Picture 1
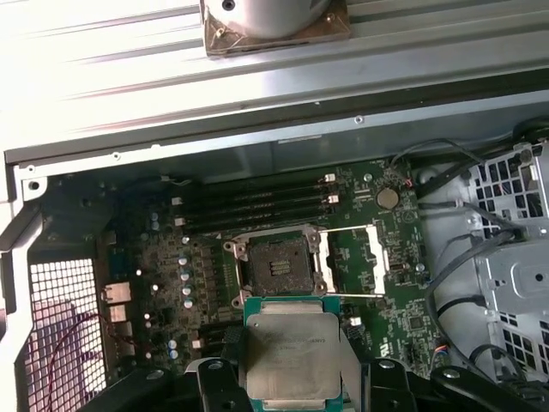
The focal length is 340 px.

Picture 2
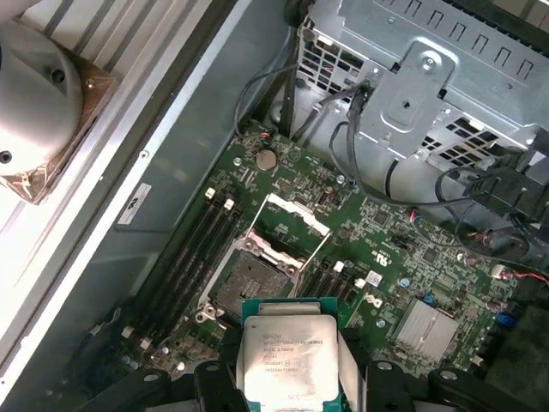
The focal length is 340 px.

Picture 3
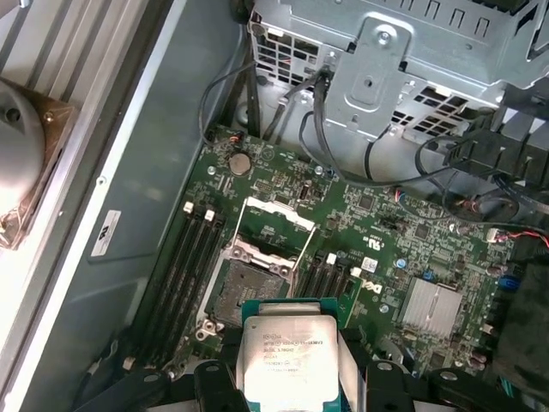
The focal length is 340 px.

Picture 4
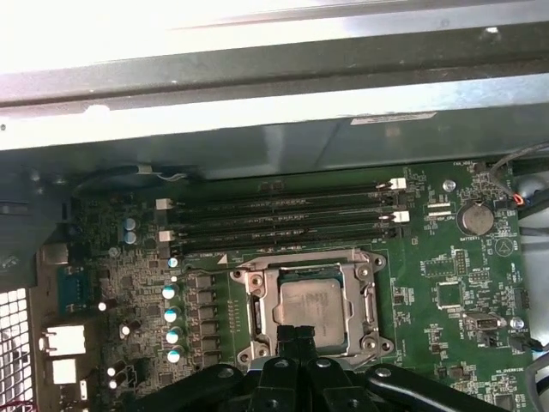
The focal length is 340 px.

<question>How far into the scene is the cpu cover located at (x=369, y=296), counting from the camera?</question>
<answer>21.8 cm.</answer>
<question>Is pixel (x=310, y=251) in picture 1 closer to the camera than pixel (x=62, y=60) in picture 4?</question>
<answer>No.</answer>
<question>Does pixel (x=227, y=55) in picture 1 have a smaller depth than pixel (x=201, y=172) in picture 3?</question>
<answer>No.</answer>
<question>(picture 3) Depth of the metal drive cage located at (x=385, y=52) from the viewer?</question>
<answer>24.3 cm.</answer>
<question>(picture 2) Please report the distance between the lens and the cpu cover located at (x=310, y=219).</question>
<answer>32.6 cm.</answer>
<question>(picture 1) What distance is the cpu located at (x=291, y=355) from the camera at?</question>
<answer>15.5 cm.</answer>
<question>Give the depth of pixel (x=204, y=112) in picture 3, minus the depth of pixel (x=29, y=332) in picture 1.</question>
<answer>9.9 cm.</answer>
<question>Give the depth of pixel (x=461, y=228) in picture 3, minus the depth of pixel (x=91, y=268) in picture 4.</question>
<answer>8.5 cm.</answer>
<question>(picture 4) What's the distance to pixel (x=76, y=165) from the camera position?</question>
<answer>16.2 cm.</answer>
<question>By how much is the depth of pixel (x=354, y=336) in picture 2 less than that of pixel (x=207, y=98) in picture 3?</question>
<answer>15.1 cm.</answer>
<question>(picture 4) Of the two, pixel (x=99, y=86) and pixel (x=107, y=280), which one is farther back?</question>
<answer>Pixel (x=107, y=280).</answer>
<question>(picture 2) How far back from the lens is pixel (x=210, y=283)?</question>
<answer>32.1 cm.</answer>
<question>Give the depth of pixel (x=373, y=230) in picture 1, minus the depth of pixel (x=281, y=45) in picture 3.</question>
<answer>6.1 cm.</answer>
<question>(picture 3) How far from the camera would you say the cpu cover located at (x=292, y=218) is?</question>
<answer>31.8 cm.</answer>
